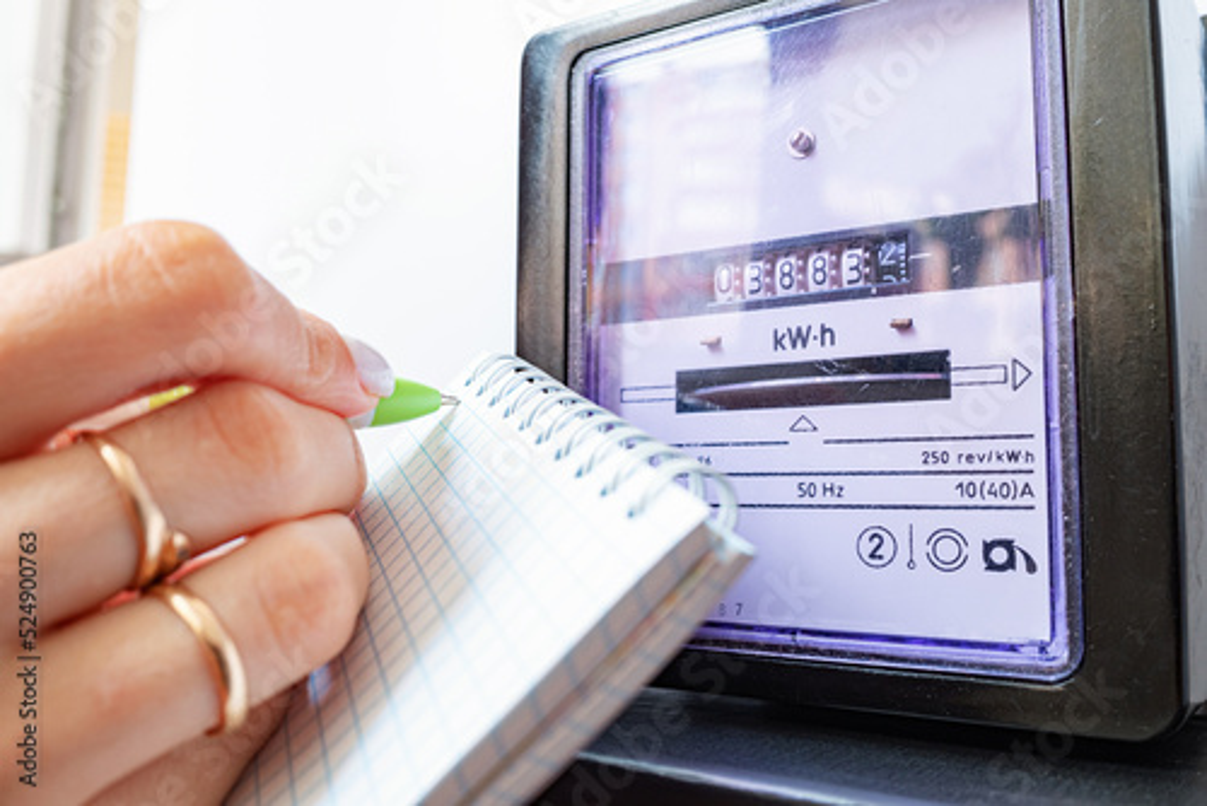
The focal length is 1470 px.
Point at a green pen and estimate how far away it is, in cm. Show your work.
Location: (404, 404)
Edges: (348, 421), (452, 396)
Apparent size = √((452 − 348)² + (421 − 396)²) = 107 px
True size ≈ 1.7 cm
Distance from the camera = focal length × true size / apparent size = 1470 × 1.7 / 107 = 23.4 cm
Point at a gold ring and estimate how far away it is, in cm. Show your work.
Location: (213, 655)
Edges: (177, 585), (242, 722)
Apparent size = √((242 − 177)² + (722 − 585)²) = 152 px
True size ≈ 2.0 cm
Distance from the camera = focal length × true size / apparent size = 1470 × 2.0 / 152 = 19.3 cm
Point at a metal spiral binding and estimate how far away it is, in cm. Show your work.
Location: (595, 433)
Edges: (474, 370), (735, 512)
Apparent size = √((735 − 474)² + (512 − 370)²) = 297 px
True size ≈ 4.3 cm
Distance from the camera = focal length × true size / apparent size = 1470 × 4.3 / 297 = 21.3 cm
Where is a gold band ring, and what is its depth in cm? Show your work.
Location: (143, 517)
Edges: (102, 435), (167, 575)
Apparent size = √((167 − 102)² + (575 − 435)²) = 154 px
True size ≈ 2.0 cm
Distance from the camera = focal length × true size / apparent size = 1470 × 2.0 / 154 = 19.1 cm
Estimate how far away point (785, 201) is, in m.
0.249
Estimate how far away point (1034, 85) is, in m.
0.225
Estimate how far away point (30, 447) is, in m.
0.194
